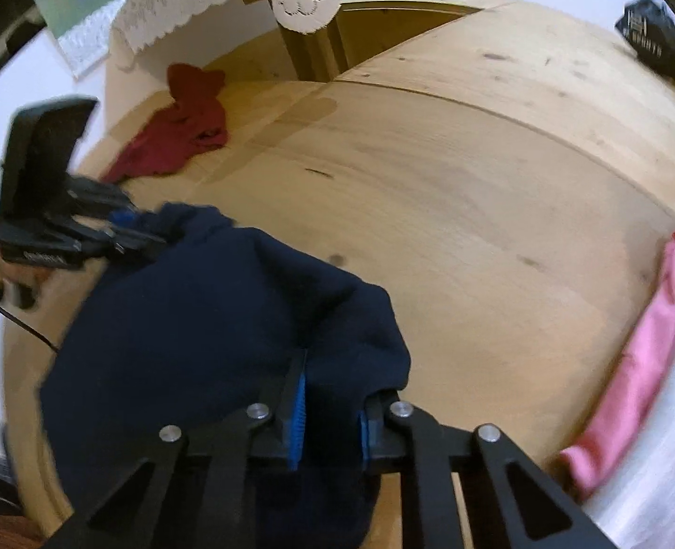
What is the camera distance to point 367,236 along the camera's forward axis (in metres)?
0.164

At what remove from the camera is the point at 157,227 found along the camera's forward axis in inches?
7.59

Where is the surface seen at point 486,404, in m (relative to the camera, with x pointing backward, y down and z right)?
(-0.105, 0.056, 0.065)

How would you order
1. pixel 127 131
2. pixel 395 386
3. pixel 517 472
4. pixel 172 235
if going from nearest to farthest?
pixel 517 472 → pixel 395 386 → pixel 172 235 → pixel 127 131

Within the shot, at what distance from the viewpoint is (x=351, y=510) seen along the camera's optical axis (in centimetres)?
8.8

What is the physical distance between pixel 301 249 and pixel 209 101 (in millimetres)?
355

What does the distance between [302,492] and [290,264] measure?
10.5cm

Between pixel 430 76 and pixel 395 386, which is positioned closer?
pixel 395 386

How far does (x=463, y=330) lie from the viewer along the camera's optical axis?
0.407 ft

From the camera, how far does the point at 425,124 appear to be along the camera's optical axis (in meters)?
0.204

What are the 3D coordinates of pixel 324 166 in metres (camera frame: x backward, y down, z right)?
(-0.205, -0.080, -0.009)

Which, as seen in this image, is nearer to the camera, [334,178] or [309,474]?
[309,474]

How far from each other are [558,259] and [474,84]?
213mm

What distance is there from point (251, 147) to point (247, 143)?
1.2 centimetres

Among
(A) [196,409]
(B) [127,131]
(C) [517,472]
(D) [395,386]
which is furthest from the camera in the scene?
(B) [127,131]

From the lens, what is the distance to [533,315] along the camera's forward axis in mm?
116

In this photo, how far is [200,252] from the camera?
166mm

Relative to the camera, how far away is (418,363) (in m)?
0.123

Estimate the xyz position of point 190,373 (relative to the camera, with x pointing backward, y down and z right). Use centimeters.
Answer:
(-13.4, 5.2, -7.8)

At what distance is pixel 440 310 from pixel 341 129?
17.5cm

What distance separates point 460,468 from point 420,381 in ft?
0.186

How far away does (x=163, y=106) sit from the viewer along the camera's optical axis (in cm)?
46.5

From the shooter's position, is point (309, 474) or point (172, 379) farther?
point (172, 379)
